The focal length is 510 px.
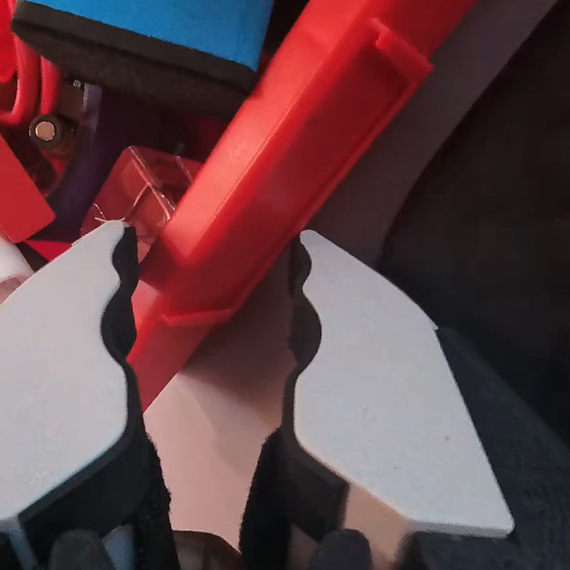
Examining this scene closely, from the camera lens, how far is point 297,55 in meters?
0.100

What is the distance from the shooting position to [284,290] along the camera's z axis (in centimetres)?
16.3

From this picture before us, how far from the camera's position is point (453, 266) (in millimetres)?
114

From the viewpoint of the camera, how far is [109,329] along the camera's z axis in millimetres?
90

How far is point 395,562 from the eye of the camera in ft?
0.223

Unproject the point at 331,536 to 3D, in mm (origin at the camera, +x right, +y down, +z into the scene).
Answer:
(5, 29, 62)

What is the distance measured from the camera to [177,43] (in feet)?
0.323

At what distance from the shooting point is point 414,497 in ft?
0.224

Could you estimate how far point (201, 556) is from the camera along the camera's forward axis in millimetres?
140

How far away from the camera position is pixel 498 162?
0.356ft

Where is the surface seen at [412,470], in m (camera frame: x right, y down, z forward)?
(0.016, 0.024, 0.071)
